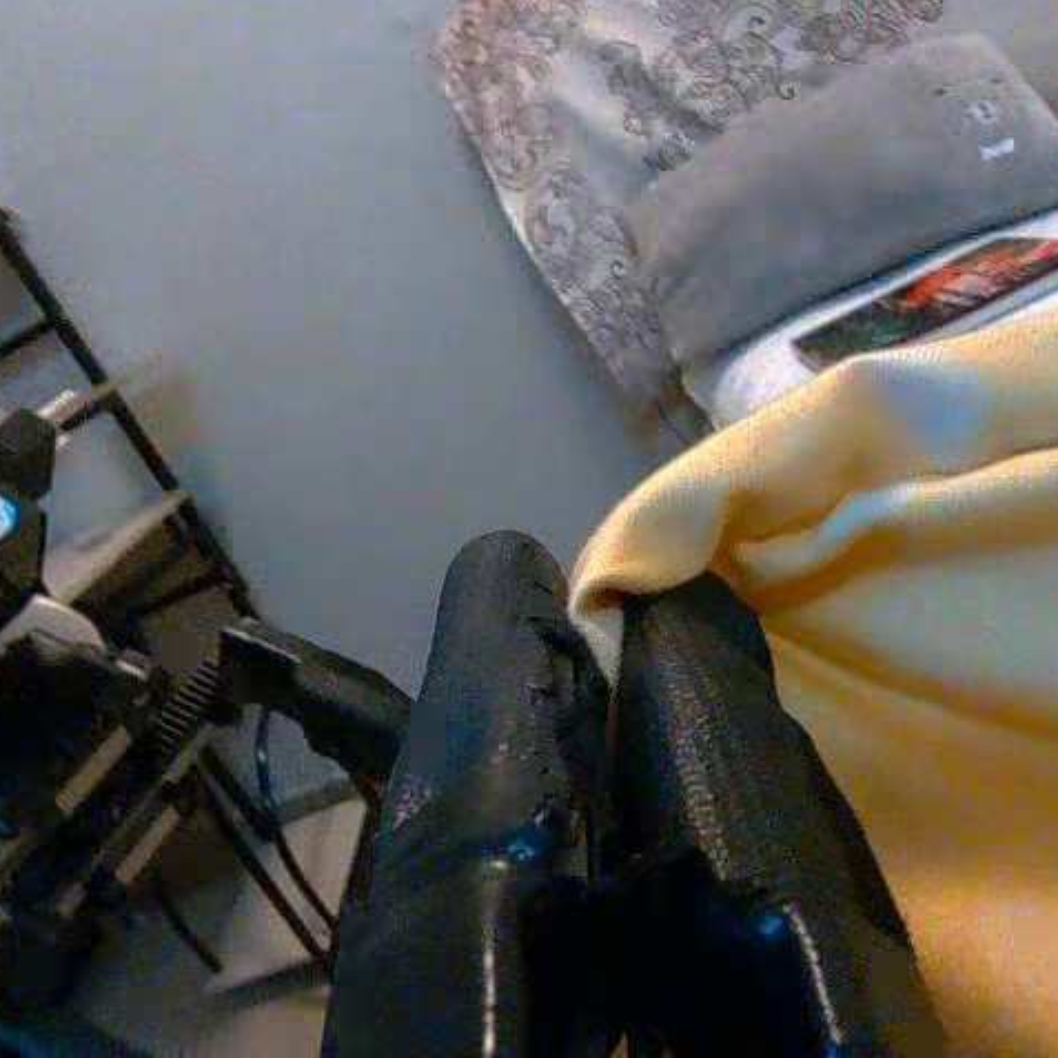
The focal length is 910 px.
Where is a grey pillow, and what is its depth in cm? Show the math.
Location: (932, 147)
Opposite edges: (814, 93), (888, 267)
Size in pixels = √((888 - 814)² + (267 - 93)²) = 189 px
True size ≈ 18.6 cm
Distance from the camera = focal length · true size / size in pixels = 910 · 18.6 / 189 = 89.6 cm
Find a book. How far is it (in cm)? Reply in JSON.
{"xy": [1008, 271], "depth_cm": 75.3}
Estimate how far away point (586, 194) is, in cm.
102.0
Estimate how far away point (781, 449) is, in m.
0.080
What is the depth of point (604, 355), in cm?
105.6
